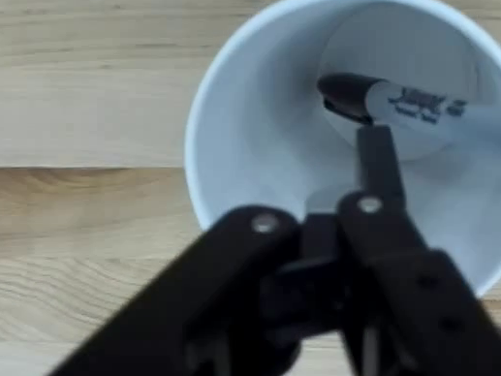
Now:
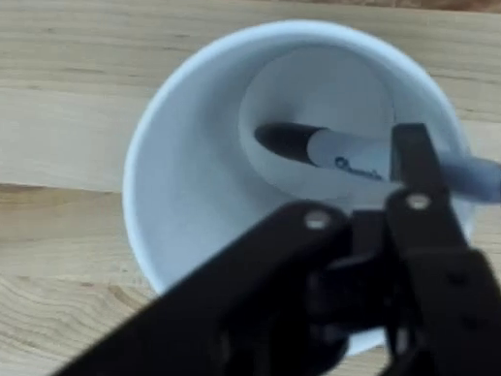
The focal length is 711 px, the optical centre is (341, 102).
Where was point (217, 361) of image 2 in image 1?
on the gripper
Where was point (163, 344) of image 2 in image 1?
on the gripper
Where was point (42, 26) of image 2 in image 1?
[108, 3]
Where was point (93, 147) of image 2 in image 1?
[172, 123]
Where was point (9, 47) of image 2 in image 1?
[76, 27]
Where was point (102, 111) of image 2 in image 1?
[177, 86]
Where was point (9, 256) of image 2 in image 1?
[95, 239]
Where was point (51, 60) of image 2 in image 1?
[121, 37]
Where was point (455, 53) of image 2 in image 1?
out of view
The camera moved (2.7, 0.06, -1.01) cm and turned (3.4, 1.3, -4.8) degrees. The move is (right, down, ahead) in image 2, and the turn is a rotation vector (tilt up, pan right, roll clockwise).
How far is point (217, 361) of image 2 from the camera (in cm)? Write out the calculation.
Match in image 1: it moves with the camera, so can't triangulate
Depth ≈ 9.0 cm
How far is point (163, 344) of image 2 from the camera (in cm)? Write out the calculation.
Match in image 1: it moves with the camera, so can't triangulate
Depth ≈ 9.1 cm
